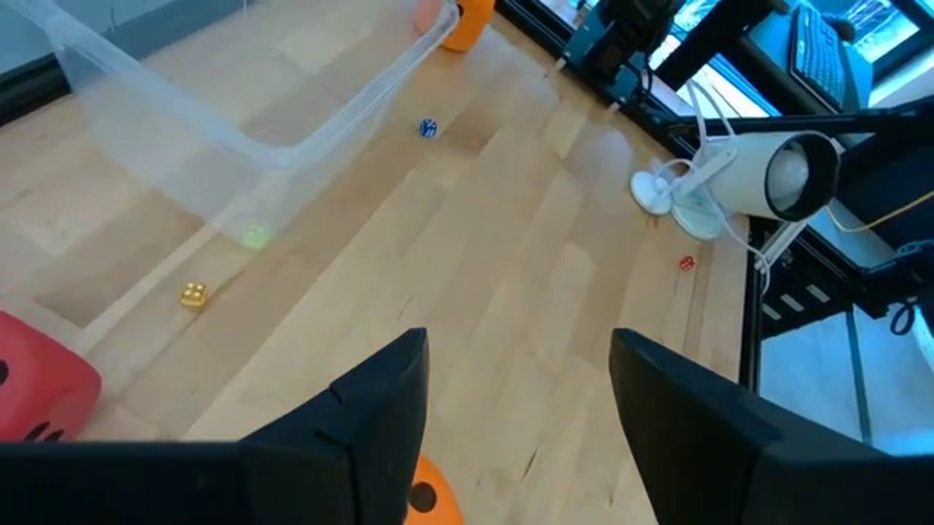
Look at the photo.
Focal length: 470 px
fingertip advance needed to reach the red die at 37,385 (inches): 3.7
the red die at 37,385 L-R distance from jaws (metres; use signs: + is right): -0.220
